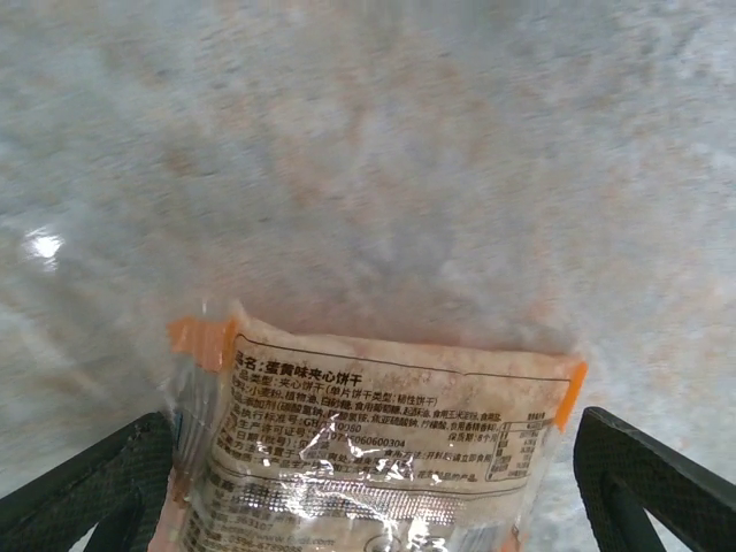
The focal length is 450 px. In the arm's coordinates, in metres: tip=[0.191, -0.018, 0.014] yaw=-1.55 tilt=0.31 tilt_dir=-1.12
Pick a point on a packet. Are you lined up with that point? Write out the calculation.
Packet: at (326, 443)
Where the gripper would land: (373, 433)
Error right in the picture: about -0.010 m
Error up in the picture: about 0.001 m
Picture right, in the arm's axes = (cos(yaw), sin(yaw)) = (cos(-1.55), sin(-1.55)) = (0.021, -1.000)
Picture up, in the arm's axes = (-sin(yaw), cos(yaw)) = (1.000, 0.021)
Move = error right * picture right + error up * picture up = -0.010 * (0.021, -1.000) + 0.001 * (1.000, 0.021) = (0.001, 0.010) m
New position = tip + move = (0.191, -0.018) + (0.001, 0.010) = (0.192, -0.008) m
Distance to move = sqrt(0.001^2 + 0.010^2) = 0.010 m
Lined up (within 0.02 m)? 0.010 < 0.02, so yes
